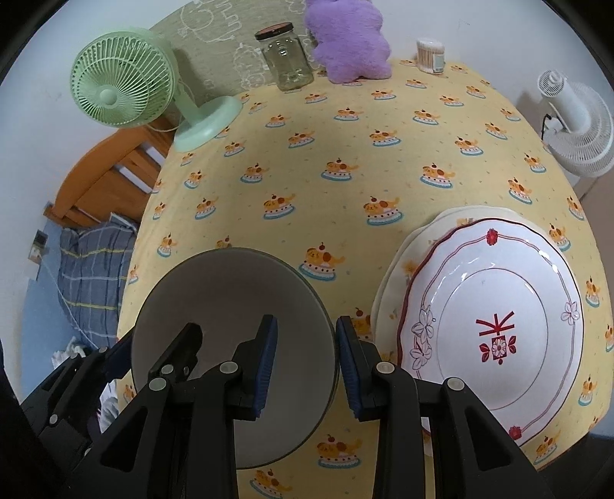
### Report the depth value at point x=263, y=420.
109 mm

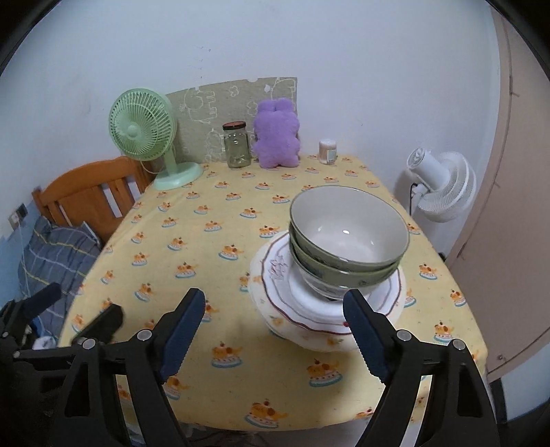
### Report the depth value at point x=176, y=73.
482 mm

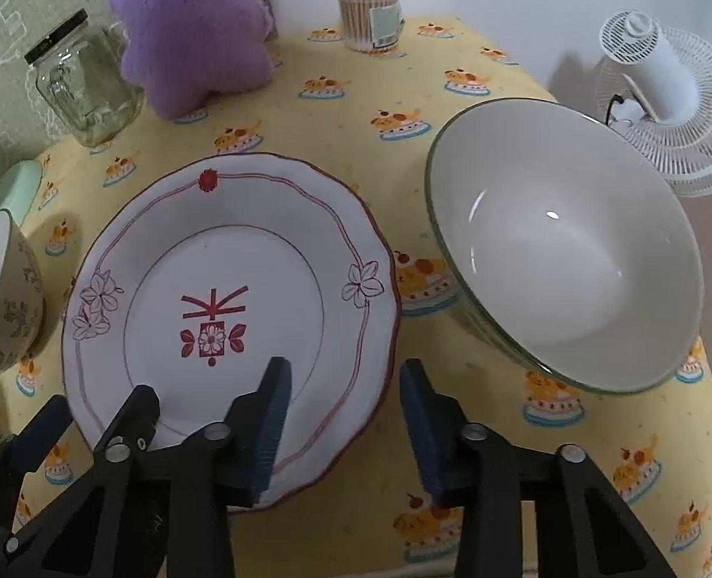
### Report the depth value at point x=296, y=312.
156 mm

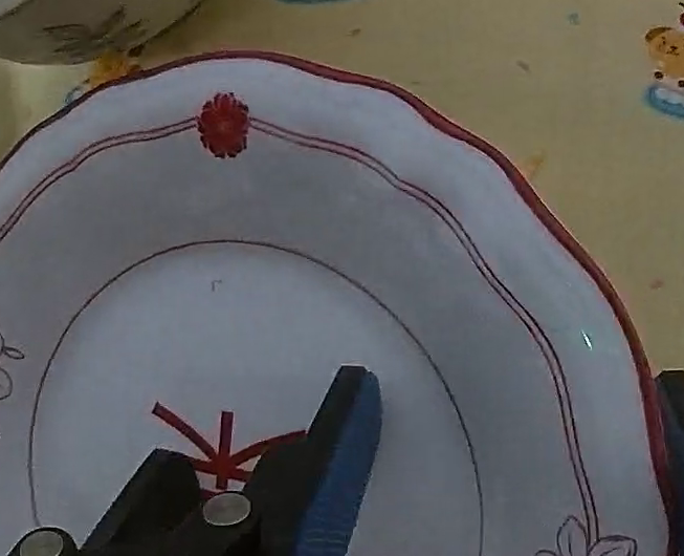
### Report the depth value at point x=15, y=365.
147 mm

